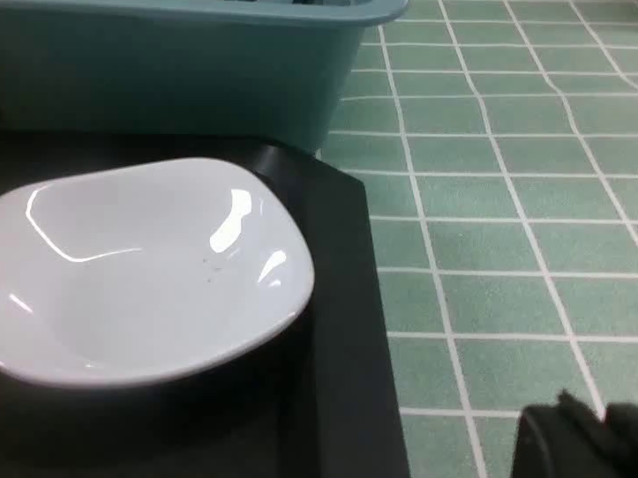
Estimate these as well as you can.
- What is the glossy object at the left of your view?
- A white dish
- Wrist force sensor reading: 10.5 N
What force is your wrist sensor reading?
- 10.5 N
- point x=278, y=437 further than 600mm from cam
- No
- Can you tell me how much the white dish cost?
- No, I can't tell its price from a photo.
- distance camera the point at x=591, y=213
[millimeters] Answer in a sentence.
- It's roughly 399mm from the lens.
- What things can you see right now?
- I see a shiny white dish, a black tray-like object, a blue-green bin, a green surface with a white grid, and something dark at the bottom right corner.
